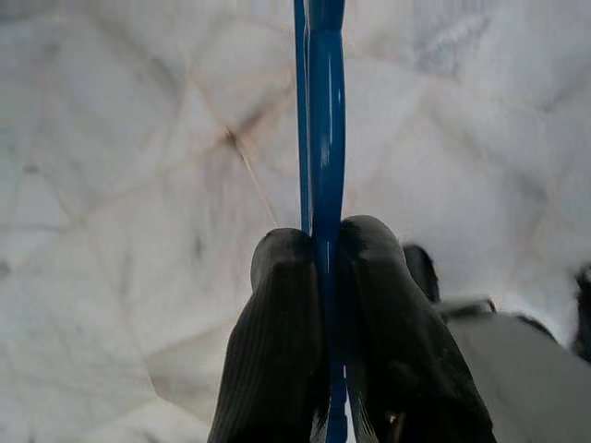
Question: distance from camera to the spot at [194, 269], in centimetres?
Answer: 70.6 centimetres, roughly.

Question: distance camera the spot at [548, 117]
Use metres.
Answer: About 0.583 metres from the camera.

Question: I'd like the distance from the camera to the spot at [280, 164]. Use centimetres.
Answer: It's roughly 67.8 centimetres from the lens.

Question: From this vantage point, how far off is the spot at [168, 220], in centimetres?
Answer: It's about 71.8 centimetres away.

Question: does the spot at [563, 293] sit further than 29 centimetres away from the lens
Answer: yes

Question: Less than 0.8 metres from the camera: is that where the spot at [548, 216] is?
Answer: yes

